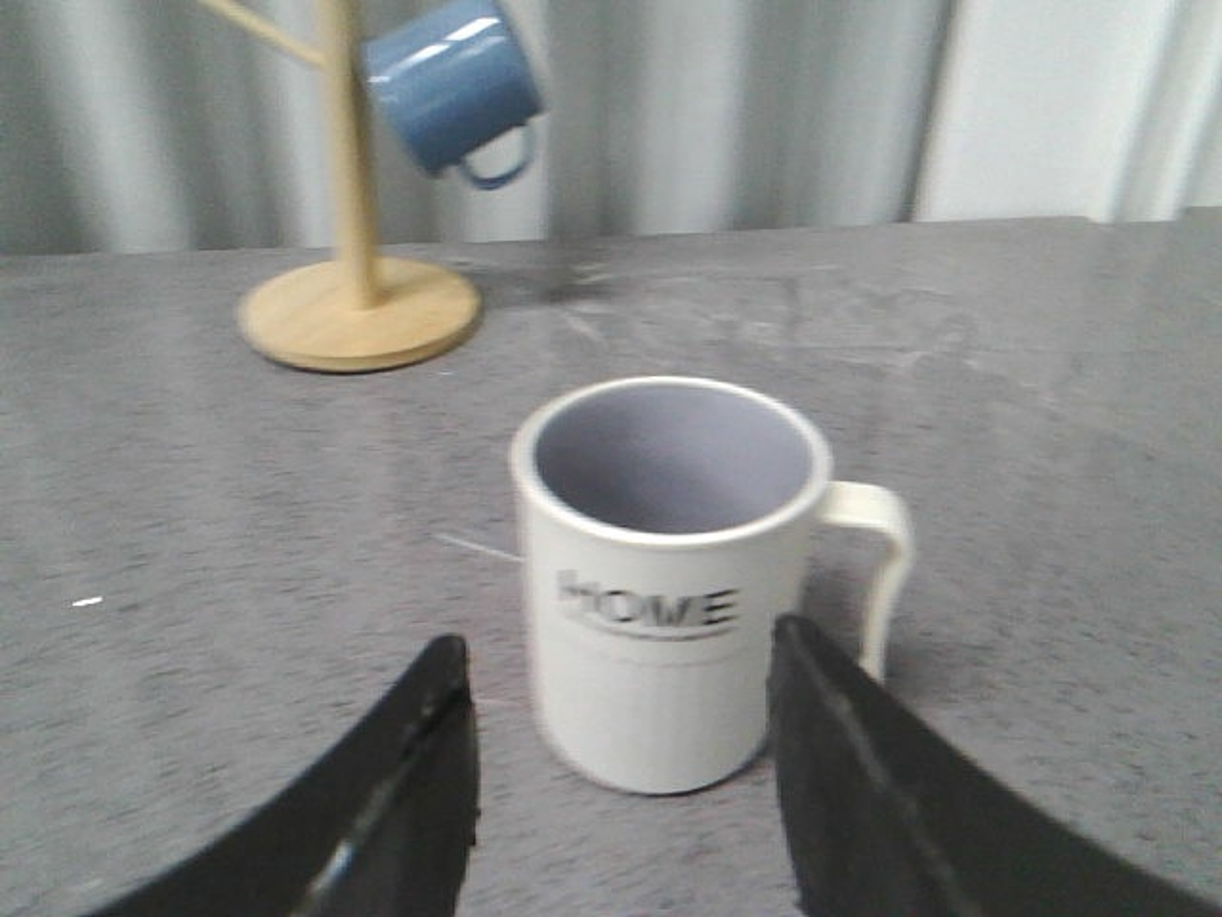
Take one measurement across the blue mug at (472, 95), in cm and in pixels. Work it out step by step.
Actual size ≈ 6.9 cm
Endpoints: (398, 131), (528, 68)
Apparent size = √((528 - 398)² + (131 - 68)²) = 144 px
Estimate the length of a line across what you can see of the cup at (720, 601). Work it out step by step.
Actual size ≈ 11.6 cm
Endpoints: (699, 379), (736, 769)
Apparent size = √((736 - 699)² + (769 - 379)²) = 392 px
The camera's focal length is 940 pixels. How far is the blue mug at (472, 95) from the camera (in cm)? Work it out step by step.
Distance = focal length × actual size / apparent size = 940 × 6.9 / 144 = 45.0 cm
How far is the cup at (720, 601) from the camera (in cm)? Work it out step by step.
Distance = focal length × actual size / apparent size = 940 × 11.6 / 392 = 27.8 cm
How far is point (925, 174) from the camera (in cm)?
69.1
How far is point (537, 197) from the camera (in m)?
0.680
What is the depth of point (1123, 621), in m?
0.337
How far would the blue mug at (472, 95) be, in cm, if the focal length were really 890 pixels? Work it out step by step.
Distance = focal length × actual size / apparent size = 890 × 6.9 / 144 = 42.6 cm
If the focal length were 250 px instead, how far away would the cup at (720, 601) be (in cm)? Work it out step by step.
Distance = focal length × actual size / apparent size = 250 × 11.6 / 392 = 7.4 cm
